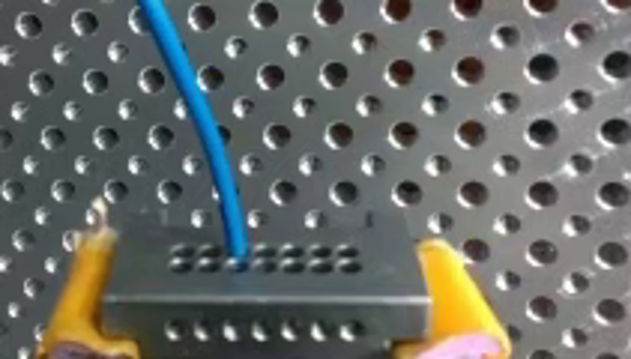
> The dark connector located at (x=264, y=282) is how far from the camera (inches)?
4.4 in
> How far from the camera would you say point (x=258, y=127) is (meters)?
0.288 m
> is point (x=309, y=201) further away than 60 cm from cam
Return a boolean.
false
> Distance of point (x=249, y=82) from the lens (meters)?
0.282 m
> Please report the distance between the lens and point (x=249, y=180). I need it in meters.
0.297 m
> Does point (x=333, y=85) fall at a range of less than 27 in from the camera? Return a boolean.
true
